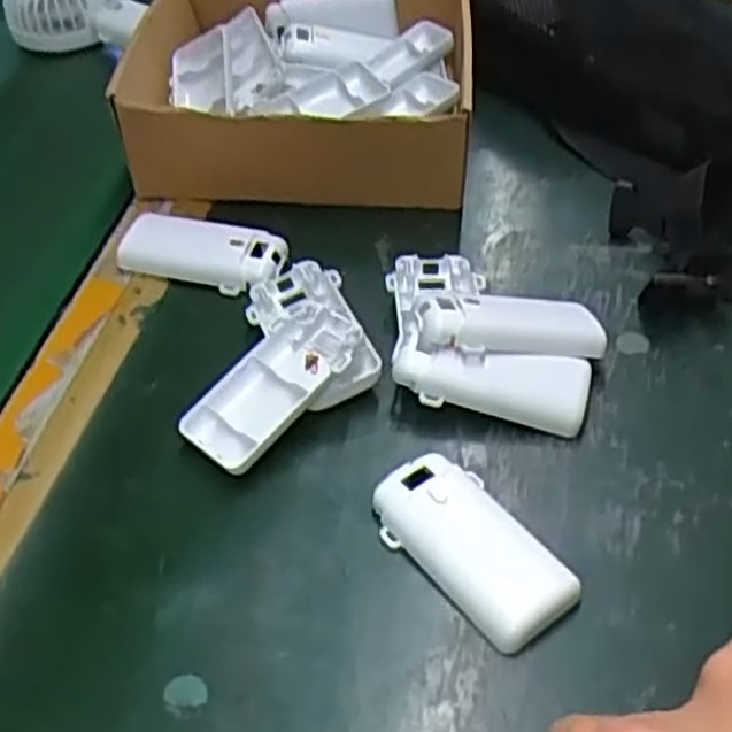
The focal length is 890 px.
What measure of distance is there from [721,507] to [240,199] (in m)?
0.341

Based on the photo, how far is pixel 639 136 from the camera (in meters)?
0.573

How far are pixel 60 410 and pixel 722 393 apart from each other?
0.328 meters

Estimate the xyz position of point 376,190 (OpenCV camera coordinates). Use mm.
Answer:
(6, -108, 552)

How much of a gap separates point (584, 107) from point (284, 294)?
0.253 meters

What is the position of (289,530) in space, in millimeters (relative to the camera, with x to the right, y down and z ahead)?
(-34, 73, 393)

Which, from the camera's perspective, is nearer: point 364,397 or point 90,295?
point 364,397

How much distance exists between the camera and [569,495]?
1.303 feet

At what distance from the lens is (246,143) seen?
1.741 ft

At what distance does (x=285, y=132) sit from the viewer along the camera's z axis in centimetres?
51.9

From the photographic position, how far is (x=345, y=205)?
566 millimetres

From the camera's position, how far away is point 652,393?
17.31 inches

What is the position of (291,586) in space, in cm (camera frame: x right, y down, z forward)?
(-3.1, 9.2, 37.1)

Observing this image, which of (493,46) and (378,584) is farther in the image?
(493,46)

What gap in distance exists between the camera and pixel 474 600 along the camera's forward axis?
36.0cm

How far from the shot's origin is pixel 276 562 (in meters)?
0.381

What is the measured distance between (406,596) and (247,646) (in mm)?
67

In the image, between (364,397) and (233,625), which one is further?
(364,397)

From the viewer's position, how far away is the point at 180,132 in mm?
529

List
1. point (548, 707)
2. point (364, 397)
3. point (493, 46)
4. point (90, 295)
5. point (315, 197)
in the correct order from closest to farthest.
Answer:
point (548, 707)
point (364, 397)
point (90, 295)
point (315, 197)
point (493, 46)

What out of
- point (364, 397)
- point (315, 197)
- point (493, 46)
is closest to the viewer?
point (364, 397)

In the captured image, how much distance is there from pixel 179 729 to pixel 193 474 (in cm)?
12.2

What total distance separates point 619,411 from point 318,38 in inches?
14.26
